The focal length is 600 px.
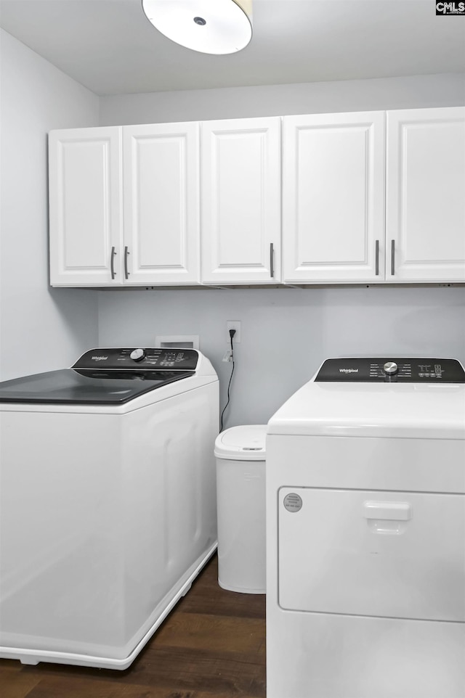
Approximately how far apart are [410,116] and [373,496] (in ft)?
5.44

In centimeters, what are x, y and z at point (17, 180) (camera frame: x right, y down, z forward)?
(-91, -71, 252)

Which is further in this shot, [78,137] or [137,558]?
[78,137]

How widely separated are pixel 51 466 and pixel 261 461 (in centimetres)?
89

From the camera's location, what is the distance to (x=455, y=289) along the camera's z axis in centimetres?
288

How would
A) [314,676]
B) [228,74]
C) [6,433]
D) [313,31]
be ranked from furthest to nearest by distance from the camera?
[228,74]
[313,31]
[6,433]
[314,676]

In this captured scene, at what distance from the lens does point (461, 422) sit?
5.13 ft

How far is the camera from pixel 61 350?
288 centimetres

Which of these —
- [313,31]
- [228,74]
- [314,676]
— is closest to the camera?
[314,676]

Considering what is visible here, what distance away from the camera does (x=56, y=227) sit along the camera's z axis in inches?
108

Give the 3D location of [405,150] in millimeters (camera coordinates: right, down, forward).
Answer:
(718, -827, 2480)

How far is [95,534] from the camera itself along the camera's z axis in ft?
6.36

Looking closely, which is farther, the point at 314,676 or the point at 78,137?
the point at 78,137

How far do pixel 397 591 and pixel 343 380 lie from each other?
1145mm

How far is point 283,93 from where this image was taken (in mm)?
2980

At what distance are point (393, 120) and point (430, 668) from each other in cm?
202

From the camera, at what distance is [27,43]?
2537 millimetres

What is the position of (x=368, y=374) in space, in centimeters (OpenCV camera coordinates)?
(60, 11, 262)

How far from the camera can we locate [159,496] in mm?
2215

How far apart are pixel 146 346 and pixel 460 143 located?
1.79m

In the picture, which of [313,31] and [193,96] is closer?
[313,31]

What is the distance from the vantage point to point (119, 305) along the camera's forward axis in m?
3.22

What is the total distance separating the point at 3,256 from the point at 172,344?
1034 mm
